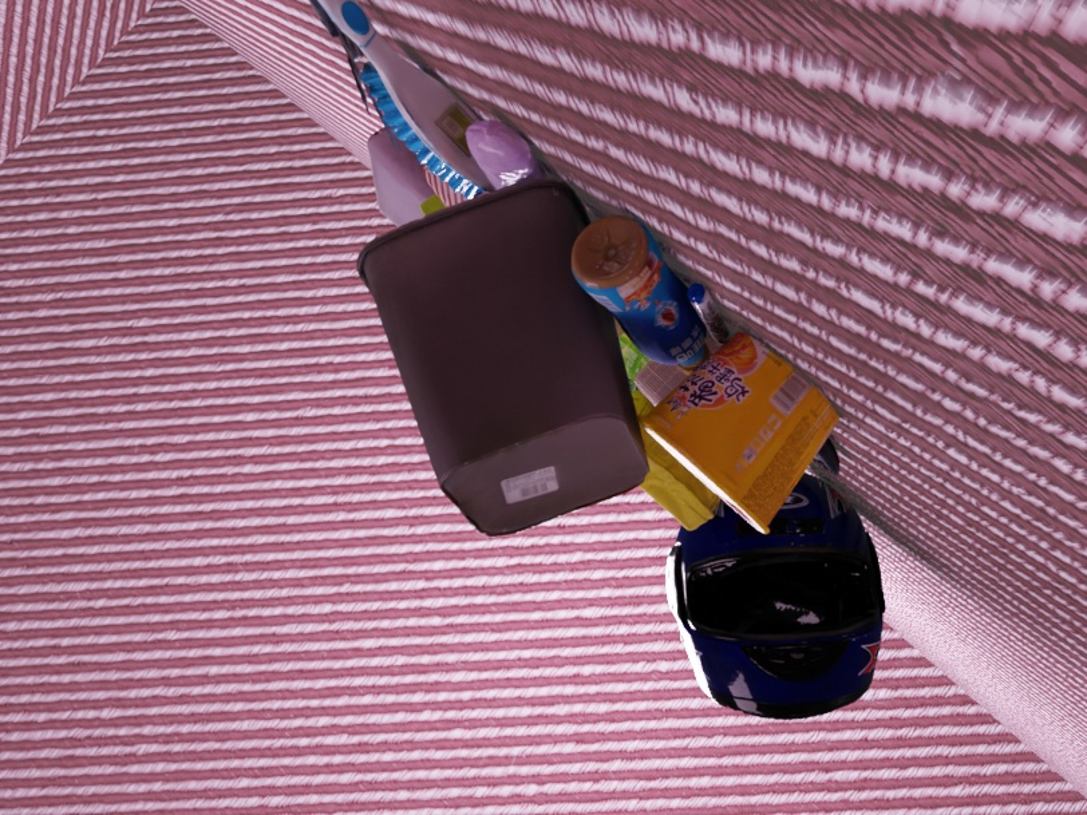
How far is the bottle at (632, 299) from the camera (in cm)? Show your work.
Edge pixels: (586, 227), (704, 358)
True span ≈ 14.2 cm
Span in the image = √((704 − 586)² + (358 − 227)²) = 176 px
Focal length ≈ 1230 px
Distance = focal length × true span / span in the image = 1230 × 14.2 / 176 = 99.2 cm
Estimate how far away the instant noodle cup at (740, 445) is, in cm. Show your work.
Edge pixels: (642, 417), (770, 531)
True span ≈ 13.6 cm
Span in the image = √((770 − 642)² + (531 − 417)²) = 171 px
Distance = focal length × true span / span in the image = 1230 × 13.6 / 171 = 97.8 cm
